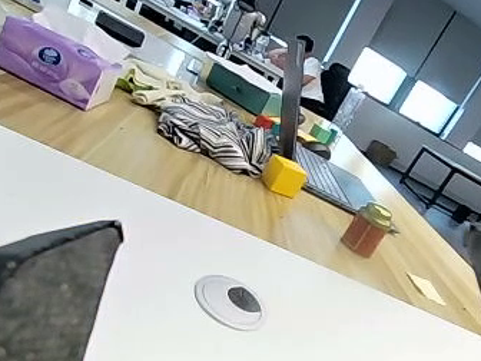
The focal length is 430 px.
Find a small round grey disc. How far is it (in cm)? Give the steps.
Location: (222, 295)
Edges: (196, 282), (262, 322)
Apparent size = sqrt((262 - 196)**2 + (322 - 282)**2) = 77 px
True size ~ 6.1 cm
Depth = focal length * true size / apparent size = 430 * 6.1 / 77 = 34.1 cm
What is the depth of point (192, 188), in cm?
53.3
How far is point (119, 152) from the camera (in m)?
0.511
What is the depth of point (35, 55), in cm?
55.6
